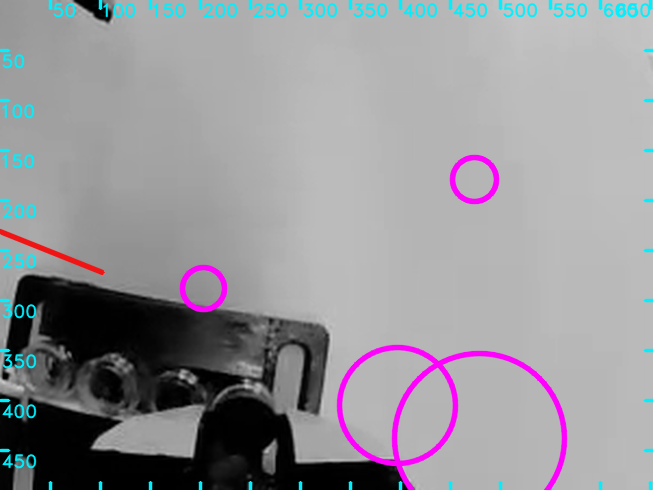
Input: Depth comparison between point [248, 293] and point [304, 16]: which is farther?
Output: Point [304, 16].
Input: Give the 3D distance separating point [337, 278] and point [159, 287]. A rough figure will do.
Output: 8 cm.
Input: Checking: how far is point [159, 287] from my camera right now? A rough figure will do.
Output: 19 cm.
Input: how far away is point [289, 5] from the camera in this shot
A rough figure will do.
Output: 23 cm.
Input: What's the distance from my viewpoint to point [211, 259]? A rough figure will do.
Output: 19 cm.
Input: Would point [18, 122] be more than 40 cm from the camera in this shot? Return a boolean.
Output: False
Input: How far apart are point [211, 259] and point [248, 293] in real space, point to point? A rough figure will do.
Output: 2 cm.
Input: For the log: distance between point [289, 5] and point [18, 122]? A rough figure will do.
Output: 16 cm.
